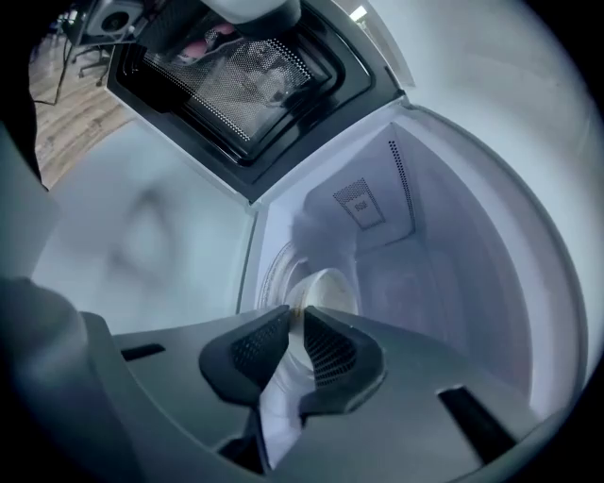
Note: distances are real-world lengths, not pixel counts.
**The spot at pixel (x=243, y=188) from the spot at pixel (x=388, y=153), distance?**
19.6 centimetres.

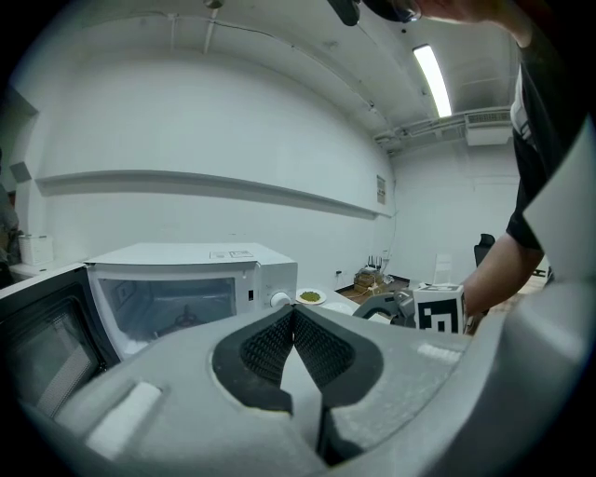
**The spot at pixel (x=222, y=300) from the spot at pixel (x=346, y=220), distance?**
208.0 centimetres.

